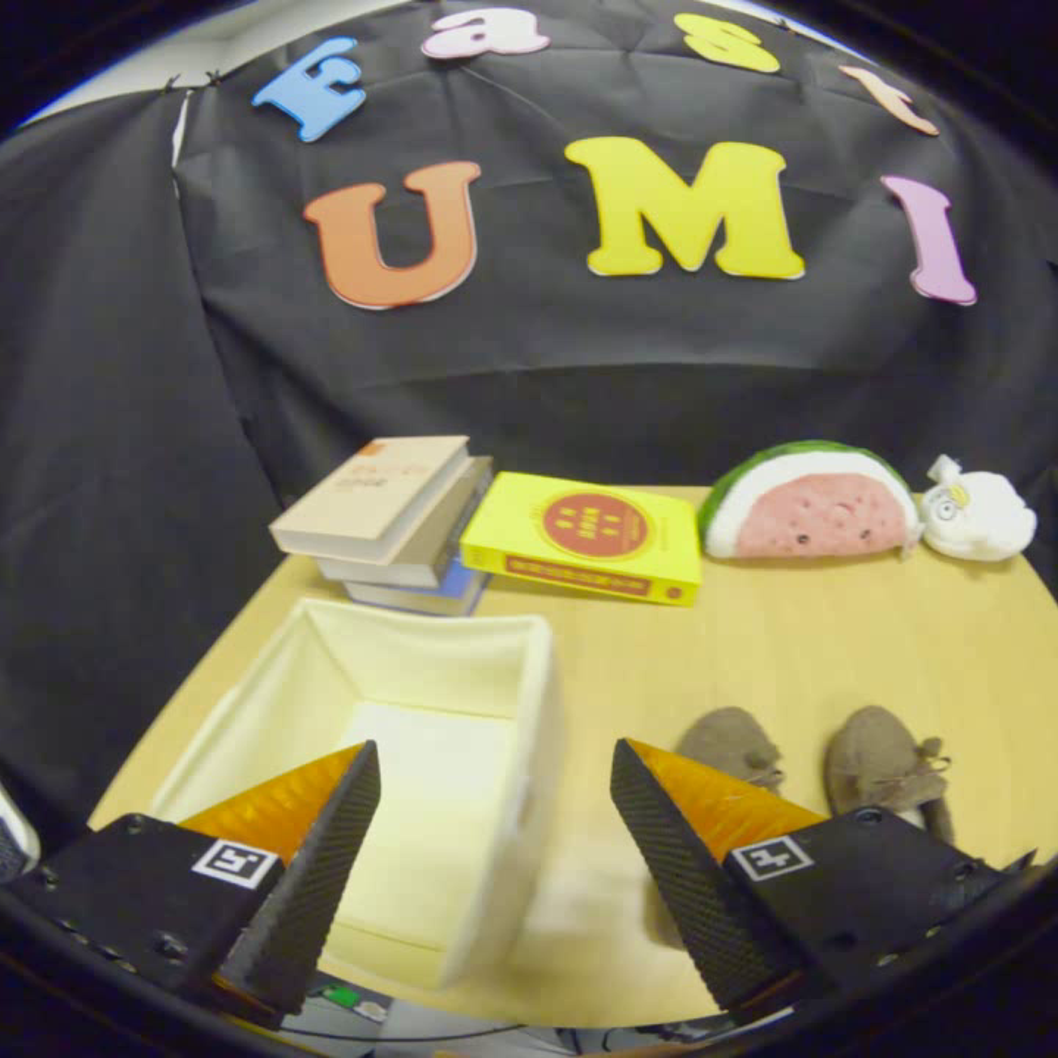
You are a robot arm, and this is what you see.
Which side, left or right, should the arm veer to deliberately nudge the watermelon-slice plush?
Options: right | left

right

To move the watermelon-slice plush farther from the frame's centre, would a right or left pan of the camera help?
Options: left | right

left

